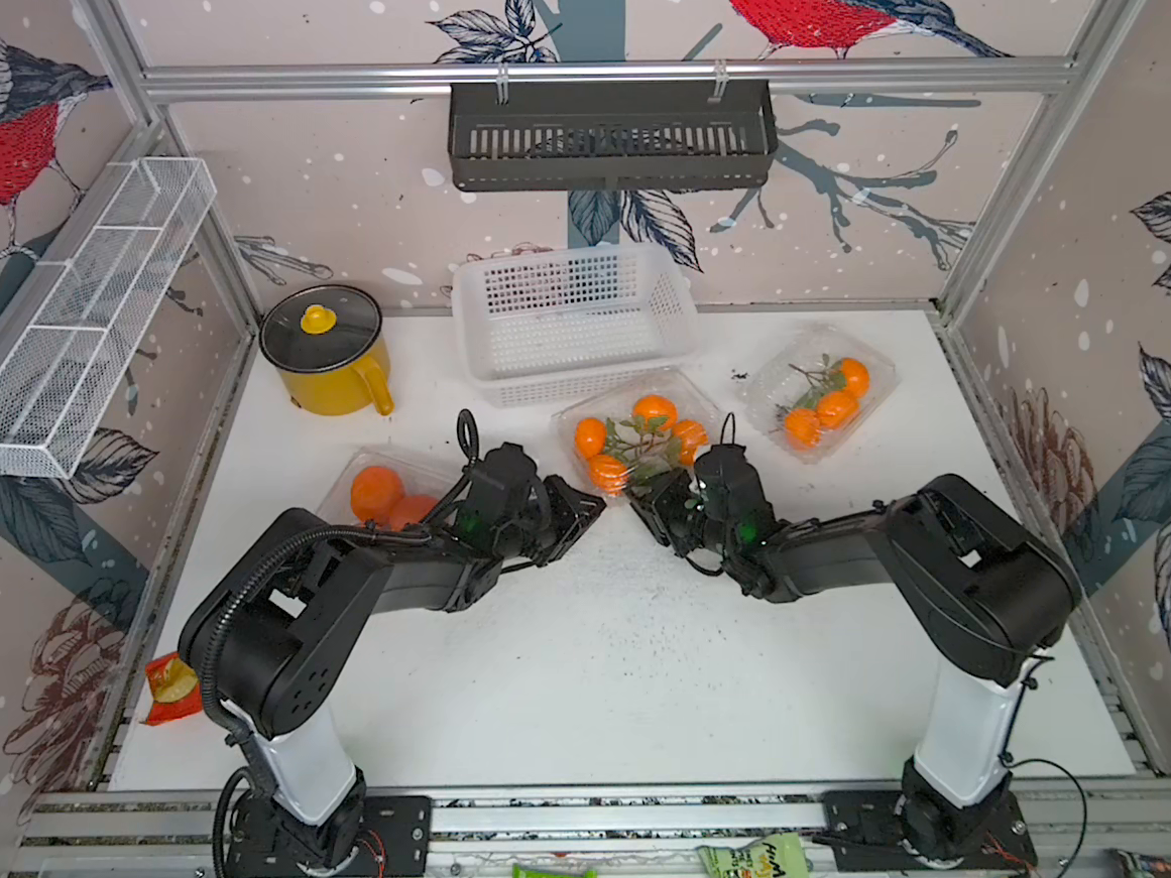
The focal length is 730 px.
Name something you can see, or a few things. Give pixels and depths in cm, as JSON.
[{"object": "black hanging wire shelf", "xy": [501, 140], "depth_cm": 95.6}]
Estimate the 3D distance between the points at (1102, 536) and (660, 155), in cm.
76.3
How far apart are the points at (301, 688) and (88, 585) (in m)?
0.558
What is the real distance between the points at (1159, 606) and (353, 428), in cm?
103.8
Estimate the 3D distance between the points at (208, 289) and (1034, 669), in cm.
116.6
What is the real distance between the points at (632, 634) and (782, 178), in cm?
68.0
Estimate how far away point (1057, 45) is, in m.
0.931
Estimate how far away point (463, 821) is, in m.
0.766
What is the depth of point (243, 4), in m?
0.901
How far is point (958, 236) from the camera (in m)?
1.174
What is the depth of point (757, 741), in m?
0.807
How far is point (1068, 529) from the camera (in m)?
0.991
